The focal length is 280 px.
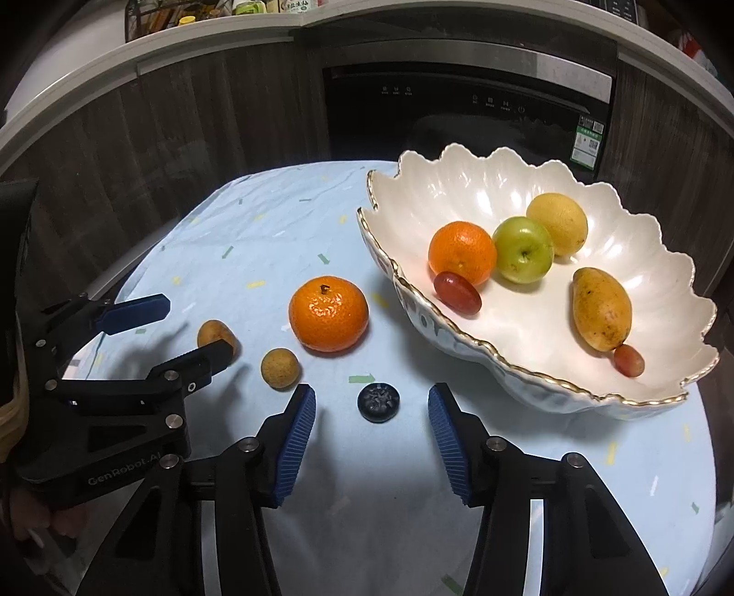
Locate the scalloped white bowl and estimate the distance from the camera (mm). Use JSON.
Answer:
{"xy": [459, 184], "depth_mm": 241}

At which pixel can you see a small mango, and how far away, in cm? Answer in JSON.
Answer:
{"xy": [601, 308], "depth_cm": 13.1}

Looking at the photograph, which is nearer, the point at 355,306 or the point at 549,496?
the point at 549,496

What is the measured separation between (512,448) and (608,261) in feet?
0.785

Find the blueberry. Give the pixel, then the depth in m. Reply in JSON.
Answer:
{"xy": [377, 402], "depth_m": 0.136}

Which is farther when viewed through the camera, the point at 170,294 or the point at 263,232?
the point at 263,232

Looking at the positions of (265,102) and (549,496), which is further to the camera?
(265,102)

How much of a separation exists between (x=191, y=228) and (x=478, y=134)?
47.4 centimetres

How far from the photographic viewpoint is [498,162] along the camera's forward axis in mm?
243

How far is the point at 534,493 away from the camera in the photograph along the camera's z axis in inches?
2.42

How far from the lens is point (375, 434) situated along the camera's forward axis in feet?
0.440

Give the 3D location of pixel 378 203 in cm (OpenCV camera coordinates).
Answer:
(0.5, -7.3, 17.4)

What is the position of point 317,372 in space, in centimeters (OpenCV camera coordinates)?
(-3.1, 3.3, 16.0)

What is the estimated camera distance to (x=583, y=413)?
0.413ft

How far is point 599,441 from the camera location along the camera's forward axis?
112mm

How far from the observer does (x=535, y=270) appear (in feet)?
0.543

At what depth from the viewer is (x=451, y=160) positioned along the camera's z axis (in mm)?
237

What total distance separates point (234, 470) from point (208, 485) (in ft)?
0.037

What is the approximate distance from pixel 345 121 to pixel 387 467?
0.669m

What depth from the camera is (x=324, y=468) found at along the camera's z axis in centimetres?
12.3
